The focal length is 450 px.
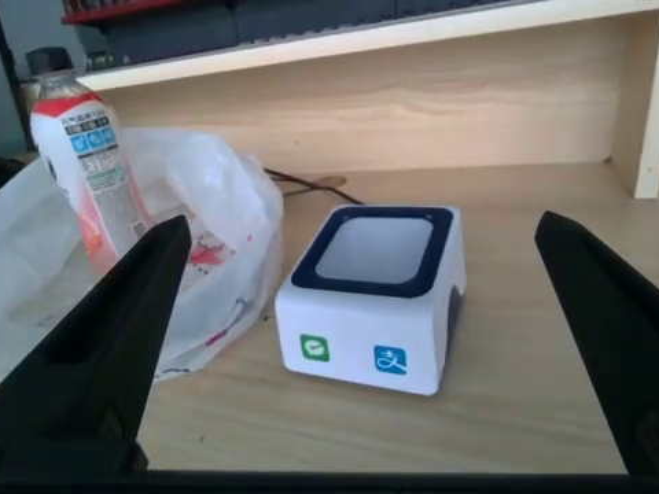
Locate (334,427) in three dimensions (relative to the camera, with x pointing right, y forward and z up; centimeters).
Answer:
(0.3, 25.0, -10.0)

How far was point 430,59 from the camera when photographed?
1.589 ft

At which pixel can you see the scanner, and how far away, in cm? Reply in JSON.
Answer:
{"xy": [376, 323], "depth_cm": 24.2}

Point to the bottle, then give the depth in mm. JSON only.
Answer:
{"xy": [81, 151], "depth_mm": 350}

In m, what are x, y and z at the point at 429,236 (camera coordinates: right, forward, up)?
(0.062, 0.281, 0.006)

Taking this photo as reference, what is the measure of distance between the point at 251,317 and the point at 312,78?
1.086ft

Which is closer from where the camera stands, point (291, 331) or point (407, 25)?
point (291, 331)

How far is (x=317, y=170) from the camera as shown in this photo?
0.61 metres

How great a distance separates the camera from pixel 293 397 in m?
0.27

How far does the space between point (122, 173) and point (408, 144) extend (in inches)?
12.64

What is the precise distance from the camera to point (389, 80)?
511 mm

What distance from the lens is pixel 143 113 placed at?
642mm

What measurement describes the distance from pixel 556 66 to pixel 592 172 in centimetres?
11.3

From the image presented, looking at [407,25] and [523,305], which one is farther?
[407,25]

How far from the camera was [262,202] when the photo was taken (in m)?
0.40

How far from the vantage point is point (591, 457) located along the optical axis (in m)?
0.21

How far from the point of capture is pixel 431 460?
223 mm

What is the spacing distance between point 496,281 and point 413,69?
10.84 inches

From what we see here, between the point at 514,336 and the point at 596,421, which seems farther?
the point at 514,336
